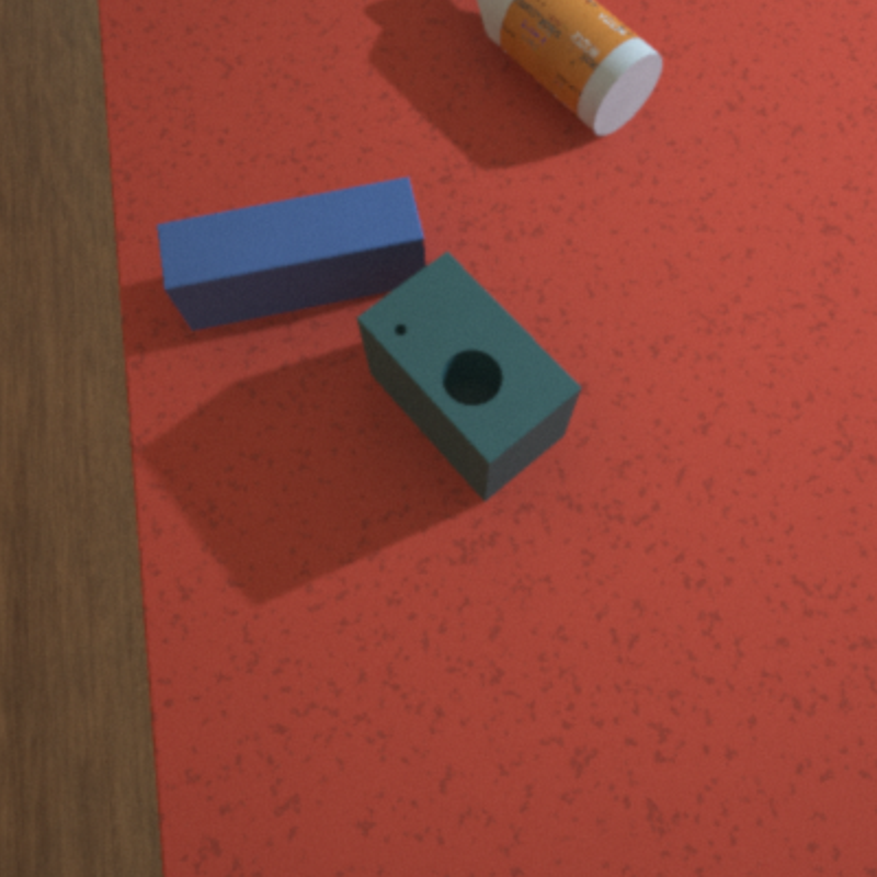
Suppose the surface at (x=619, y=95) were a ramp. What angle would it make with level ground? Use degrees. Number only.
89

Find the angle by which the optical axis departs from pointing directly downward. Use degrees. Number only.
20

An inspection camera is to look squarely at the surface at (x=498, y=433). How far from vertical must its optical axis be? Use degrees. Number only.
0

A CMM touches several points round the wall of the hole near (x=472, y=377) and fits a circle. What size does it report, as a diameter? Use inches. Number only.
1.2

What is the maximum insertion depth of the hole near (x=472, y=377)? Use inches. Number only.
1.4

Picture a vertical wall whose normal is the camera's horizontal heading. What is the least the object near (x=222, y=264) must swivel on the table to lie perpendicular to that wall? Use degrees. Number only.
81

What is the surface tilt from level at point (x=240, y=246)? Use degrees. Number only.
0

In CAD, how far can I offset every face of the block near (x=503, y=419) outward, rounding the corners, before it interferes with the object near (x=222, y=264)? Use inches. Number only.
0.9

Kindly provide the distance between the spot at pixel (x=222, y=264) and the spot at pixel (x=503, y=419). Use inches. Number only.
7.0

